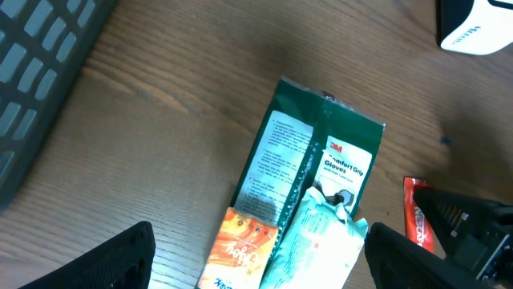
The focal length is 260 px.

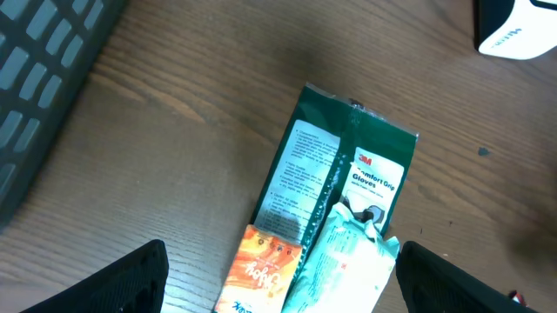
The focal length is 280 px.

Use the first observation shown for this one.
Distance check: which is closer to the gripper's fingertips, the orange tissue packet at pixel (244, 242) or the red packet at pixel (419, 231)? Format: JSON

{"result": "orange tissue packet"}

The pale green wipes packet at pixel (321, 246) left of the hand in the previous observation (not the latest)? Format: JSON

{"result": false}

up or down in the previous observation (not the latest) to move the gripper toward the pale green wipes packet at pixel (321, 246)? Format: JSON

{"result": "down"}

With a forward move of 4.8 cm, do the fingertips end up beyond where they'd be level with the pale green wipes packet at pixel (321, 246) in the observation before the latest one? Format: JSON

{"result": false}

